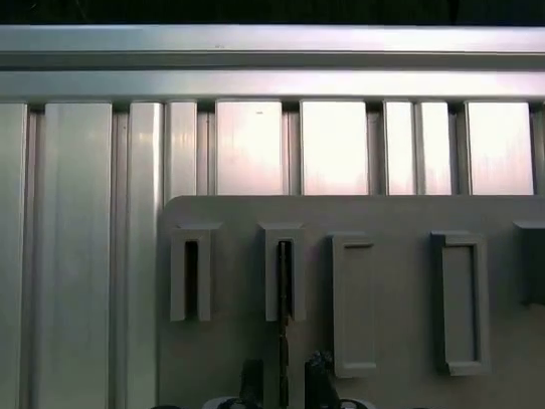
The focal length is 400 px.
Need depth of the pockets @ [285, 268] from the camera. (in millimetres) That's 161 mm.
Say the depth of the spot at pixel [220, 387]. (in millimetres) Estimated at 172 mm.
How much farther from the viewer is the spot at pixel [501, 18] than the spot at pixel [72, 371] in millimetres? 896 mm more distance.
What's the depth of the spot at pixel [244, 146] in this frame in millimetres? Around 183 mm.
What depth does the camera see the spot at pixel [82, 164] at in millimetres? Estimated at 178 mm.
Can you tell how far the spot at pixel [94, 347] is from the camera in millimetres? Approximately 173 mm.
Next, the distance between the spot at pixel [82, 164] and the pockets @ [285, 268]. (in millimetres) Estimated: 103 mm.
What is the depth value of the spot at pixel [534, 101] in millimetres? It's roughly 196 mm from the lens.
